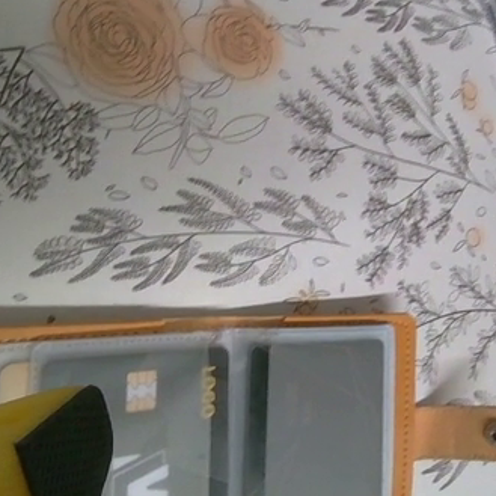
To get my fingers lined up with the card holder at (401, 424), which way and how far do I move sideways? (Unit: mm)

right by 23mm

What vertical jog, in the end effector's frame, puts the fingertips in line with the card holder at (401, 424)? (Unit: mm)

down by 105mm

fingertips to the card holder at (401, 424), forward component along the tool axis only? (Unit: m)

approximately 0.095m

